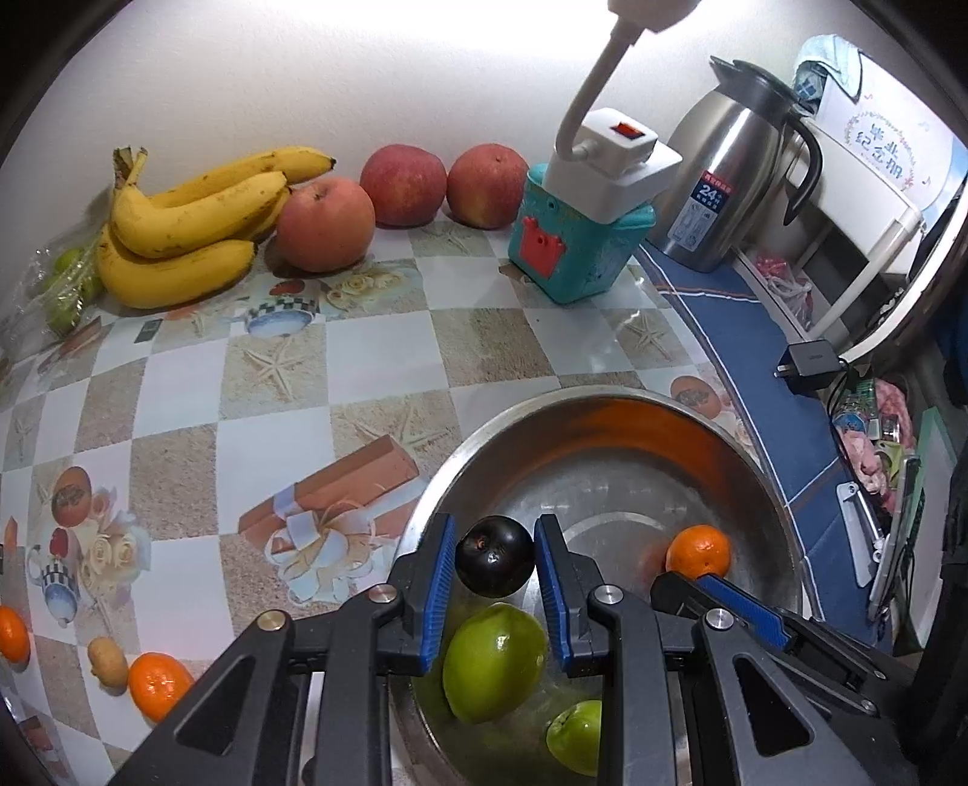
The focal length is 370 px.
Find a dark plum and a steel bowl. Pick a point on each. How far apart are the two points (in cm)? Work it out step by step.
Dark plum: pixel (495, 563), depth ≈ 11.4 cm
Steel bowl: pixel (781, 514), depth ≈ 17.4 cm
Gap across the image ≈ 18.0 cm
Depth gap = 17.4 − 11.4 = 6.0 cm
Straight-line distance = √(gap across the image² + depth gap²) = √(18.0² + 6.0²) = 19.0 cm
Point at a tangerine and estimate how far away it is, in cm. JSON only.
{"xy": [699, 551], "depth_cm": 15.7}
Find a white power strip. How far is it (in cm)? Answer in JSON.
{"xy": [611, 164], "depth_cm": 14.8}
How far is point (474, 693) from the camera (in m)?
0.11
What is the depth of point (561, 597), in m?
0.08
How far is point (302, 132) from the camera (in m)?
0.22
